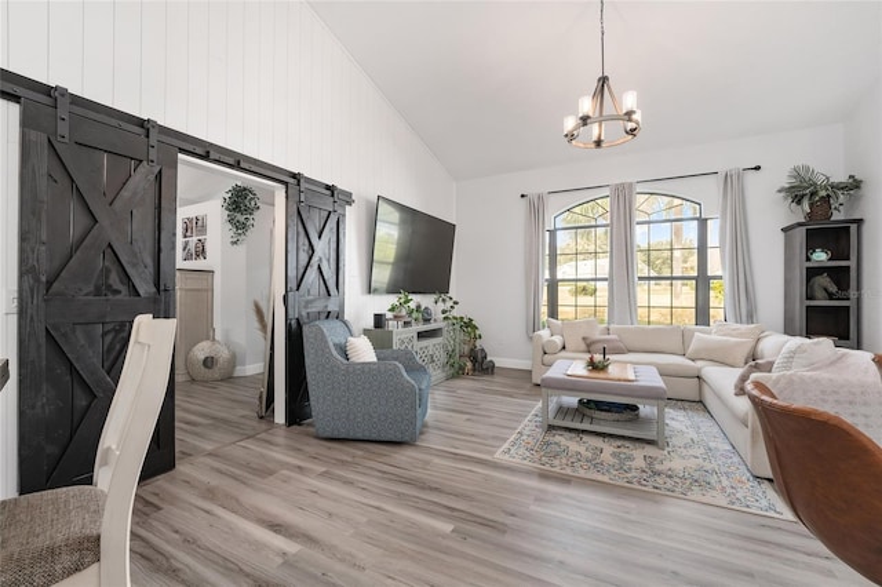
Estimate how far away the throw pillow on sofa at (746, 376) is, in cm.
284.8
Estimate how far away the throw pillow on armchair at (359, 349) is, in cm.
323.6
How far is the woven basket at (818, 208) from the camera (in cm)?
407.0
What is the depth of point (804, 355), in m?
2.26
